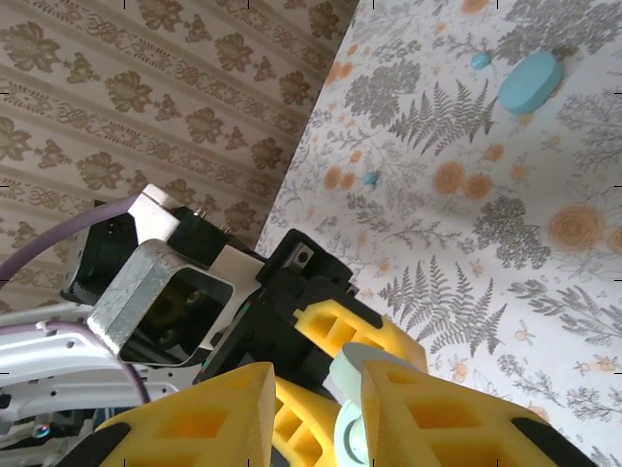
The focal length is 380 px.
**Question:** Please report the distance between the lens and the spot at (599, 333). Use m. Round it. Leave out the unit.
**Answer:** 0.29

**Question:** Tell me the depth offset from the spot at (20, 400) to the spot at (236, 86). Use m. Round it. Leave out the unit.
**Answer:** 0.31

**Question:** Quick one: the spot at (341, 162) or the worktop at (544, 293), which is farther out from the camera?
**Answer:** spot at (341, 162)

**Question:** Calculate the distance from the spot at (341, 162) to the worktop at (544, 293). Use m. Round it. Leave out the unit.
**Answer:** 0.36

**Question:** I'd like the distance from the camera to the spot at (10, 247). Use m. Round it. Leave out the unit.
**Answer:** 0.61

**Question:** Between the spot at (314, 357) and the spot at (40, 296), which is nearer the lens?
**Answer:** spot at (314, 357)

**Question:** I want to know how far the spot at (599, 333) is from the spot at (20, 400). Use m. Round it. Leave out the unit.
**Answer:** 0.55

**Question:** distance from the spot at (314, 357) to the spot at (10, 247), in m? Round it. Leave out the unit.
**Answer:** 0.64

